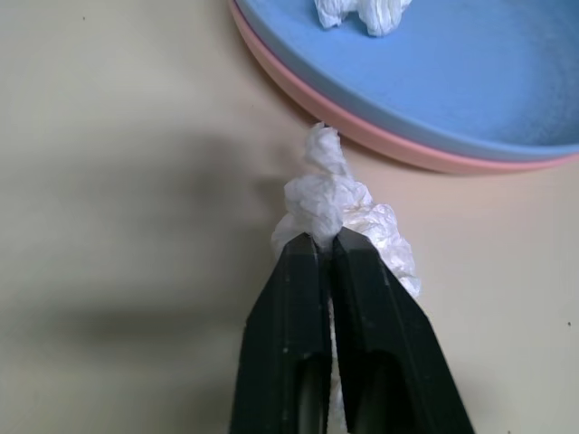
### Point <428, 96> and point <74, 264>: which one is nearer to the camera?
point <74, 264>

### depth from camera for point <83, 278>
around 11.2 cm

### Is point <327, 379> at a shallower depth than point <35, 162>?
yes

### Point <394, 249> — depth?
around 10.7 cm

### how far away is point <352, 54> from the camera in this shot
around 15.6 cm

